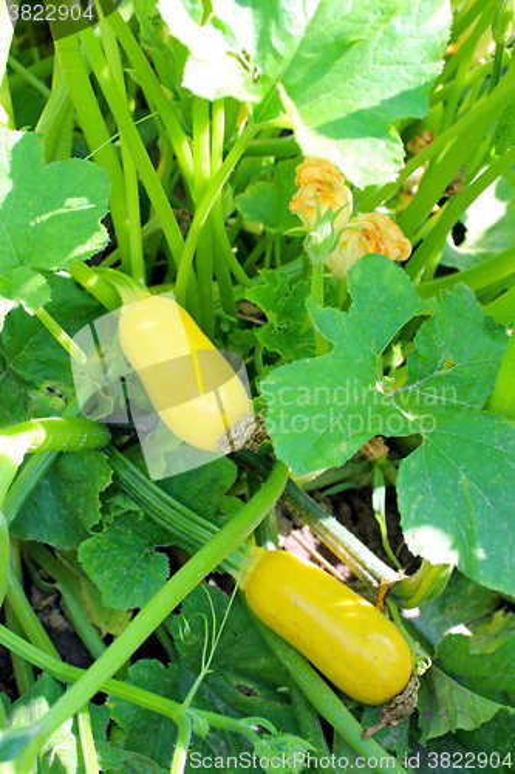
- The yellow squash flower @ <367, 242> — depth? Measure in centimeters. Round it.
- 70 cm.
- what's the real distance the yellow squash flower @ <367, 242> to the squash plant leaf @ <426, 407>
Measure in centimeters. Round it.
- 16 cm.
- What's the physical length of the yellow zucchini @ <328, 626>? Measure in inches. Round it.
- 7 in.
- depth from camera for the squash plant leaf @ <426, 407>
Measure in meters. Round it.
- 0.63 m.
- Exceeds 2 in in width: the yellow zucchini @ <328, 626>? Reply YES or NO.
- YES.
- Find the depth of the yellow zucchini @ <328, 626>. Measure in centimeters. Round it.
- 70 cm.
